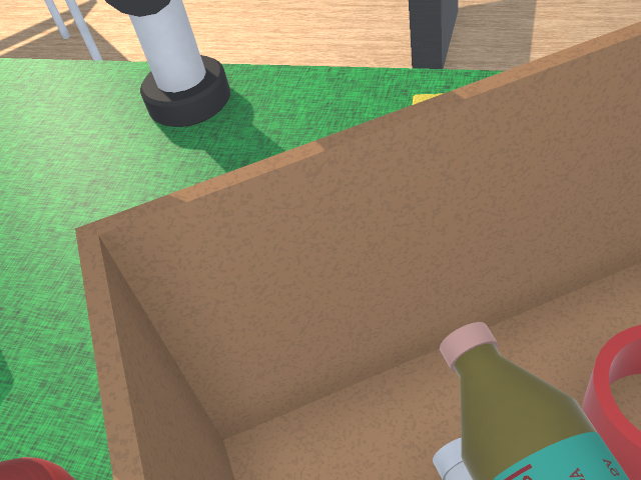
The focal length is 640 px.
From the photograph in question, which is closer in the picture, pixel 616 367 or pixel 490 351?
pixel 490 351

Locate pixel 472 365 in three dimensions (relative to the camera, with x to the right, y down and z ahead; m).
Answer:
(0.081, 0.067, 0.343)

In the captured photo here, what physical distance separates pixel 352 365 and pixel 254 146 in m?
0.306

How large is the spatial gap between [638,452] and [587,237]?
14.8 centimetres

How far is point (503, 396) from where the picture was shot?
12.45 inches

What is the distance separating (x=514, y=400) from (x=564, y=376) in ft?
0.505

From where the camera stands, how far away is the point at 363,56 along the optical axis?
6.564ft

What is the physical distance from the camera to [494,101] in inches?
12.83

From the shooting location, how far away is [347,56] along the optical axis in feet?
6.609

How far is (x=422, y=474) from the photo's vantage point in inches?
16.32

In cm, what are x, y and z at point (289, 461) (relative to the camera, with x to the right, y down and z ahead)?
(-2.1, 15.0, 43.4)

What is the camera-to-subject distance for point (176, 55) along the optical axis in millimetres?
670

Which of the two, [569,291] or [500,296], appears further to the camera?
[569,291]

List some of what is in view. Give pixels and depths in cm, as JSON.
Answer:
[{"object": "bottle", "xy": [520, 418], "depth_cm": 30.3}]

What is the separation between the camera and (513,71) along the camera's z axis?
327mm

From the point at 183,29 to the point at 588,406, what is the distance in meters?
0.517

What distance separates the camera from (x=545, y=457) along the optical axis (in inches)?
11.46

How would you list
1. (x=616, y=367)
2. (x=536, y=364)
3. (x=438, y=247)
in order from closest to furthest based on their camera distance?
(x=438, y=247), (x=616, y=367), (x=536, y=364)
